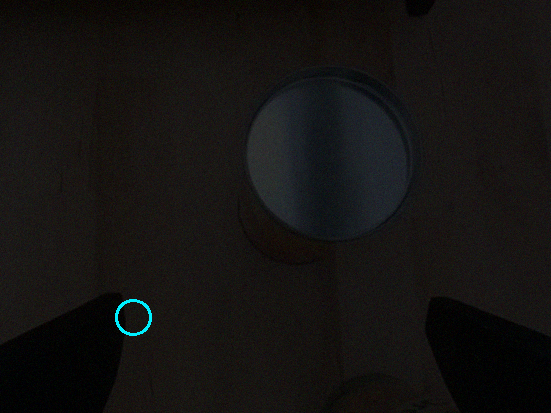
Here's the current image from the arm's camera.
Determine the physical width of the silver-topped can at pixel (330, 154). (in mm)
About 68 mm
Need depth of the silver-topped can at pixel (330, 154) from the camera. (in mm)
About 162 mm
